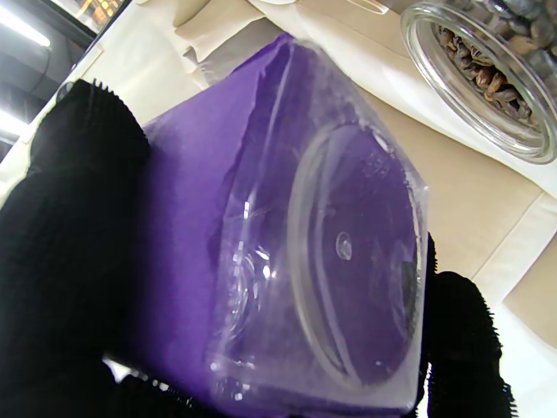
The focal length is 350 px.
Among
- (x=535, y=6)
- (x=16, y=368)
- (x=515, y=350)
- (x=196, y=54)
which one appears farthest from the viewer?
(x=196, y=54)

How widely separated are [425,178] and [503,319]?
0.184 meters

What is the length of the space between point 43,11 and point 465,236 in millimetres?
4479

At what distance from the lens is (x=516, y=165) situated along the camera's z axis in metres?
0.405

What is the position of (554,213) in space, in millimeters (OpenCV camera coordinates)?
(292, 5, 379)

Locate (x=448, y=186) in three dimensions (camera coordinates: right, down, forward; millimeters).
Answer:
(209, -27, 437)

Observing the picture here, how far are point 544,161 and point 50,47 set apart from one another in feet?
15.378

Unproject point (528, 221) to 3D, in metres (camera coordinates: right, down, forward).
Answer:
(0.270, 0.013, 0.386)

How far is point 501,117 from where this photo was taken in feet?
0.611

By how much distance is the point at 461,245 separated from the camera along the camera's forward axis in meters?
0.403

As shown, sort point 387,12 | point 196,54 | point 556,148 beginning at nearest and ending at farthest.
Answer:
1. point 556,148
2. point 387,12
3. point 196,54

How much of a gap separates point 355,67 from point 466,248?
37.2cm

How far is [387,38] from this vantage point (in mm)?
622

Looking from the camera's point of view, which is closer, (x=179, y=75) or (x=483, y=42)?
(x=483, y=42)

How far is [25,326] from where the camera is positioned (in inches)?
2.05

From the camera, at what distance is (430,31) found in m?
0.179

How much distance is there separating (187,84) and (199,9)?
0.284 metres

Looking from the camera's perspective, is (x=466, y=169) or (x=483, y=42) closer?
(x=483, y=42)

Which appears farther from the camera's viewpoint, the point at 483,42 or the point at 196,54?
the point at 196,54

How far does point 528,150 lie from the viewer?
0.172 metres

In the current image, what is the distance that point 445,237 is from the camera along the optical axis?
1.360 ft

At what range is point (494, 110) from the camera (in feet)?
0.621

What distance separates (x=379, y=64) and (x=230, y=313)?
24.36 inches
